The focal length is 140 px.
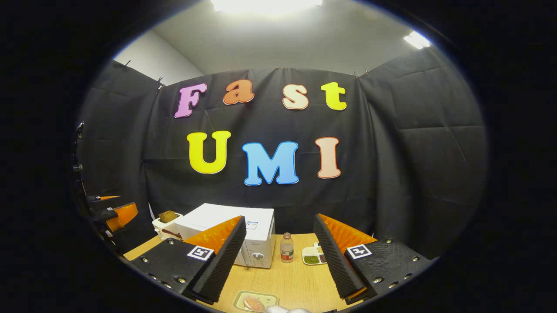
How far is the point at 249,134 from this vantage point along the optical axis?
34.33 inches

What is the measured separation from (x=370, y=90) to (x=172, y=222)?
1.695 meters

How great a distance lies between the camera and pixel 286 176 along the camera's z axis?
0.867 m

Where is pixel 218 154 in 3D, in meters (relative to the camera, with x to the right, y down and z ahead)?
(-0.398, -0.041, 0.856)

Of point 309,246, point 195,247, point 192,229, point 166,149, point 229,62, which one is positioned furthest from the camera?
point 229,62

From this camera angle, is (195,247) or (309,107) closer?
(195,247)

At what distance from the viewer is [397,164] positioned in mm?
607

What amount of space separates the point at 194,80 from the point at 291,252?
1518mm

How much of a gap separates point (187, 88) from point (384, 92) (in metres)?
1.524

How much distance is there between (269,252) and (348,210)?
2.177 ft

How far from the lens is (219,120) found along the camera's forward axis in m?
0.869

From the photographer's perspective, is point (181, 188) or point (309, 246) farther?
point (181, 188)

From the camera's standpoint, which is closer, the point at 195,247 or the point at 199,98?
the point at 195,247

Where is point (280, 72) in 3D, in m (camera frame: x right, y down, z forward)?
(0.013, -0.792, 0.913)

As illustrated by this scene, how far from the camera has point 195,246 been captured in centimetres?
6.5

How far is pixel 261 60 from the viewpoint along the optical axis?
1.491 meters

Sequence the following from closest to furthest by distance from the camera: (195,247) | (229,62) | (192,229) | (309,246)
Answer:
1. (195,247)
2. (192,229)
3. (309,246)
4. (229,62)

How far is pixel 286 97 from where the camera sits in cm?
89.2

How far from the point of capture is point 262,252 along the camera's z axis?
0.410 metres

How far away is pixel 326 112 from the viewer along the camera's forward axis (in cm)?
89.4

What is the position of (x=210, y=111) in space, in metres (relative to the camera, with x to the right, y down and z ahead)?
(-0.502, -0.398, 0.874)

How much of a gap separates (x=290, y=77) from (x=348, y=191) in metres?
1.051

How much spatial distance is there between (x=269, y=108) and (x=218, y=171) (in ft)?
1.911
